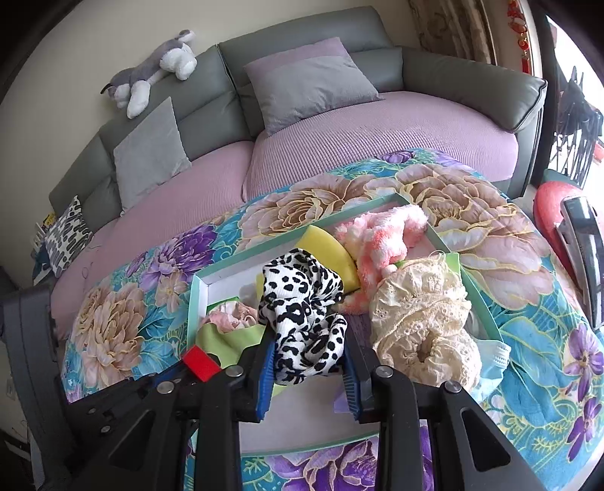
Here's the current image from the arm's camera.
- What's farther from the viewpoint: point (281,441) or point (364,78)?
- Point (364,78)
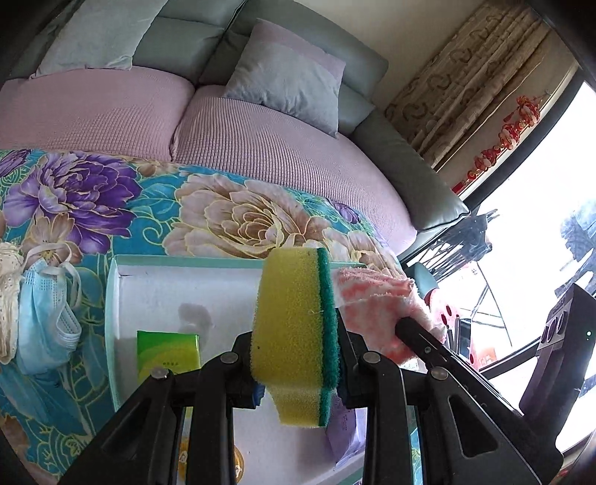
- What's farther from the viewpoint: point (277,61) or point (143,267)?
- Point (277,61)
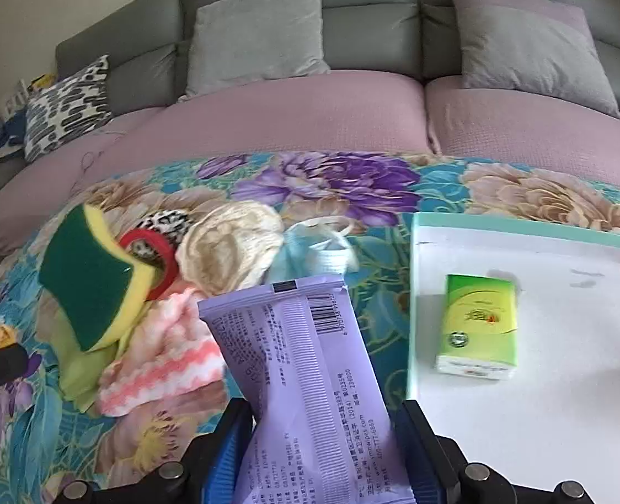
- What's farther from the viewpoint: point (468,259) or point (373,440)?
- Point (468,259)
